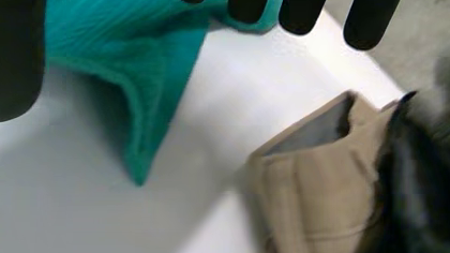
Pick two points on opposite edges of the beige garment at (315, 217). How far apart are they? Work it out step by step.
Actual size ≈ 4.9 cm
Edges: (264, 212), (376, 224)
Apparent size = sqrt((376 - 264)^2 + (224 - 212)^2) = 113 px
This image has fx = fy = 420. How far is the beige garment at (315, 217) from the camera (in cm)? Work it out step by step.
Distance from the camera = focal length * actual size / apparent size = 420 * 4.9 / 113 = 18.2 cm
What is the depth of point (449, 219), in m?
0.165
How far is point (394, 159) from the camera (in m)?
0.217
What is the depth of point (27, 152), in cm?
16.2
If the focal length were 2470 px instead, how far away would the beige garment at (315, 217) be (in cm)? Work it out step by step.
Distance from the camera = focal length * actual size / apparent size = 2470 * 4.9 / 113 = 107.1 cm
